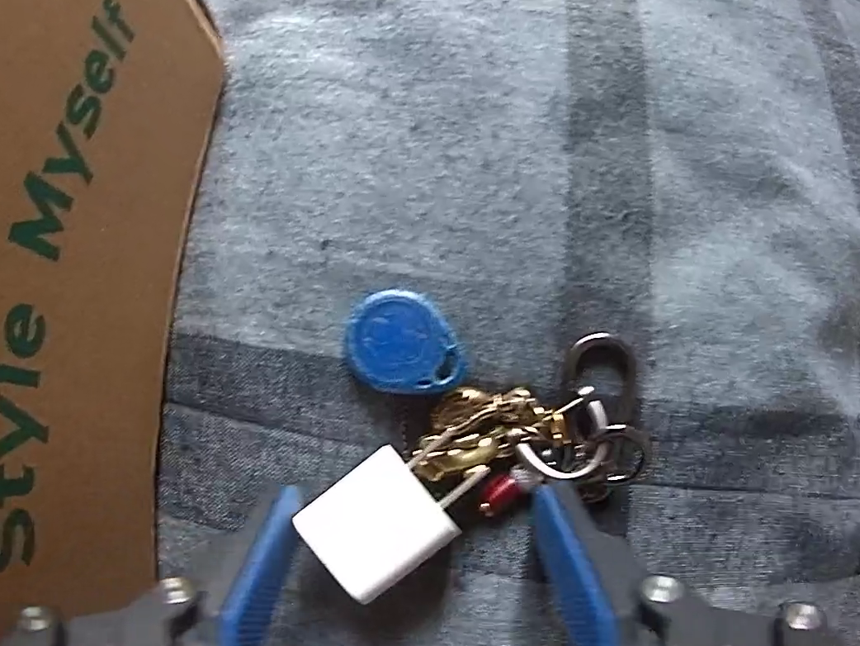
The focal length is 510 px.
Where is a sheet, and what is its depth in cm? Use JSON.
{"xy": [718, 115], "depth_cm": 13.5}
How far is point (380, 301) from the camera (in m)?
0.132
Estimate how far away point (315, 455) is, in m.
0.131
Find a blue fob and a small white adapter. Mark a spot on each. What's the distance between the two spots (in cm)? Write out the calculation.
Blue fob: at (399, 344), depth: about 13.0 cm
Small white adapter: at (375, 534), depth: about 11.1 cm
Difference in the image plane: about 4.4 cm
Depth difference = 13.0 - 11.1 = 1.9 cm
Distance = sqrt(difference in the image plane^2 + depth difference^2) = sqrt(4.4^2 + 1.9^2) = 4.8 cm
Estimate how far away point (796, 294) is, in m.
0.125
